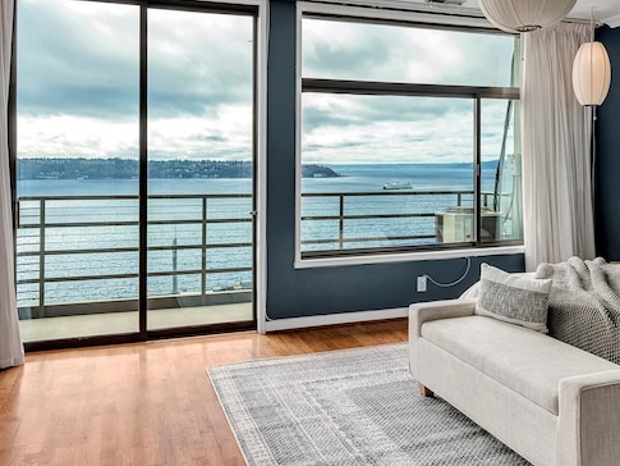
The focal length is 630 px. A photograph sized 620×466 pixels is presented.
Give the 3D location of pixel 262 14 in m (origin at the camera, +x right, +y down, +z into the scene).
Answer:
(-0.35, -1.63, 4.75)

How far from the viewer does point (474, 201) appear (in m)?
5.58

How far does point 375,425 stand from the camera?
10.2ft

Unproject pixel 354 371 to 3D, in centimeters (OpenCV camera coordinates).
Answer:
(28, 87, 393)

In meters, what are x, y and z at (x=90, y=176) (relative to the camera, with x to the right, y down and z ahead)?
(-1.54, -0.40, 4.54)

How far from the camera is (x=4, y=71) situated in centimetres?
410

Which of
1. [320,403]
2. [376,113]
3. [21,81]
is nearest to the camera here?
[320,403]

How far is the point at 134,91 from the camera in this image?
461 centimetres

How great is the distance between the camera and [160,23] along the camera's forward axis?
4.65 metres

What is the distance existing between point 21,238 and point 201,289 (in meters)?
1.29

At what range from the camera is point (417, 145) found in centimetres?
537

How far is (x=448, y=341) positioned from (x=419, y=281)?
7.47ft

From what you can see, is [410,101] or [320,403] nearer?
[320,403]

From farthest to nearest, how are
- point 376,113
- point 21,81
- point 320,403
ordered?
point 376,113 → point 21,81 → point 320,403

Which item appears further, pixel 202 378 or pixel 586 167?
pixel 586 167

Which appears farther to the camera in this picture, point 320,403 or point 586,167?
point 586,167

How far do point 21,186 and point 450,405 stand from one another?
3.16 m

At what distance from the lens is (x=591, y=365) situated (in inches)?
100

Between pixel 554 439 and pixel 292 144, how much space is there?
3.18m

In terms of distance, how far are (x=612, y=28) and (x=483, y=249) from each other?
7.43ft

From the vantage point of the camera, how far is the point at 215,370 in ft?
13.2

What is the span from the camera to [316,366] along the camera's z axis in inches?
160

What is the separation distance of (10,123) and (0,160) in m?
0.33
